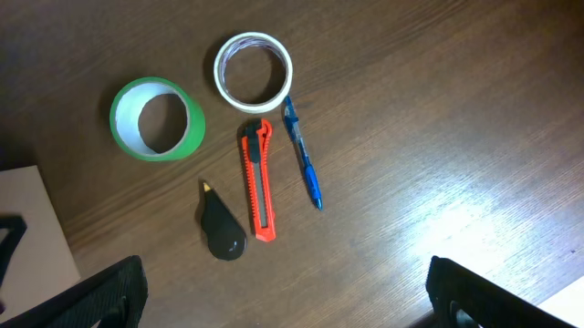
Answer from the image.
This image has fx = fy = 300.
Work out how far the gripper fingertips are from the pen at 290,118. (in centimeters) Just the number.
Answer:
28.0
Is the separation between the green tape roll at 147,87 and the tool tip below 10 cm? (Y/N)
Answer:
N
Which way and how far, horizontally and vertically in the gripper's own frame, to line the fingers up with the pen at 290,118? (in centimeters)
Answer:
left: 0.1, down: 3.0
